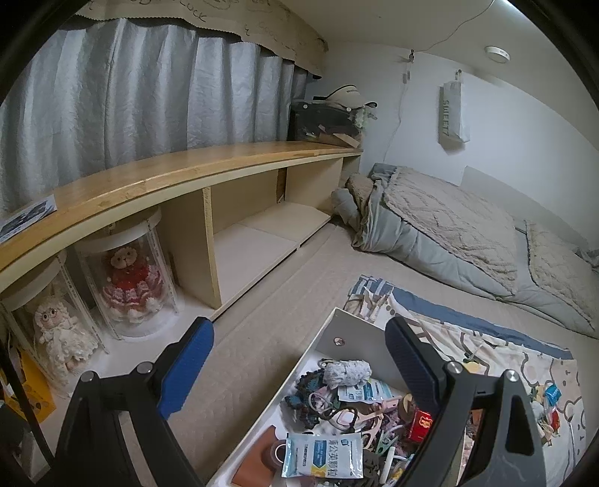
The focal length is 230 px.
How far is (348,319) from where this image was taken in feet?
1.132

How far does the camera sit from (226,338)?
41.5 cm

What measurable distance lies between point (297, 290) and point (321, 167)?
22.51 inches

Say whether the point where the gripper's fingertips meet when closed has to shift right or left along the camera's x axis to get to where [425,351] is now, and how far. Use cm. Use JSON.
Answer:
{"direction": "right", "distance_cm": 5.1}

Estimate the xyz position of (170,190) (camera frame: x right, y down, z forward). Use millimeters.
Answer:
(-162, -84, 254)

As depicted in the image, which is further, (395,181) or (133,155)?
(395,181)

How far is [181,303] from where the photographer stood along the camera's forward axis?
0.432 meters

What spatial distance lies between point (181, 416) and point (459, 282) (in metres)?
0.891

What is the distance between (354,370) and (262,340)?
0.624ft

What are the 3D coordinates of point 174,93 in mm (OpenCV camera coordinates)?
(-327, -435, 434)

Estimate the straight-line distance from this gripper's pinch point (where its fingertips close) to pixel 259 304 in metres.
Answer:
0.397

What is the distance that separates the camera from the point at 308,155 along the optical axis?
0.573 m

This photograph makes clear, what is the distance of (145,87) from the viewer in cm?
35.0

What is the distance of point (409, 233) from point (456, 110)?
0.670 metres

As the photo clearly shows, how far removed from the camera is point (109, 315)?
0.994 ft

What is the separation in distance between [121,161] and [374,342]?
662 millimetres

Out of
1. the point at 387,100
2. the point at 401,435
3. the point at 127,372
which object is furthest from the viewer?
the point at 387,100

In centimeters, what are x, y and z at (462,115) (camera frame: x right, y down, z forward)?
(75.2, -63.9, 69.4)

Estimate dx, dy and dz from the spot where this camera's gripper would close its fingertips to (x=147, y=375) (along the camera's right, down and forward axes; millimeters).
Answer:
(-55, 9, -68)

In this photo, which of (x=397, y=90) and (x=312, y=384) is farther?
(x=397, y=90)

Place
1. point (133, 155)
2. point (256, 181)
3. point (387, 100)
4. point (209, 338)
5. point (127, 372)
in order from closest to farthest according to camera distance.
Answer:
point (209, 338)
point (127, 372)
point (133, 155)
point (256, 181)
point (387, 100)

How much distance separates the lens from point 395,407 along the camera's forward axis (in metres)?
0.303

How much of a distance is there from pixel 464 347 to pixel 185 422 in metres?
0.616

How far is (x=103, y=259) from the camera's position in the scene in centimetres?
29.5

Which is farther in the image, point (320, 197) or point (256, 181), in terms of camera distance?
point (320, 197)

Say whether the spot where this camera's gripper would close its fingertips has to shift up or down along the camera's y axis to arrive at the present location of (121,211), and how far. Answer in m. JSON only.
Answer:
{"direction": "up", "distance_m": 0.086}

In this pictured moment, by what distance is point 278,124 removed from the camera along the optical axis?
2.934ft
